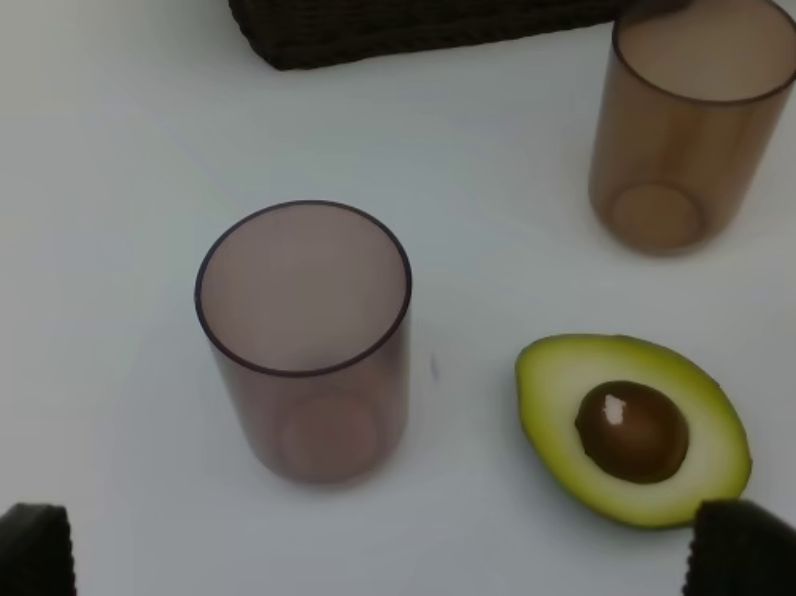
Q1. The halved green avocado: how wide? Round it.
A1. approximately 8cm

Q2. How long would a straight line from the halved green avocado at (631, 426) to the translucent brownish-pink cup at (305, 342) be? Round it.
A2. approximately 13cm

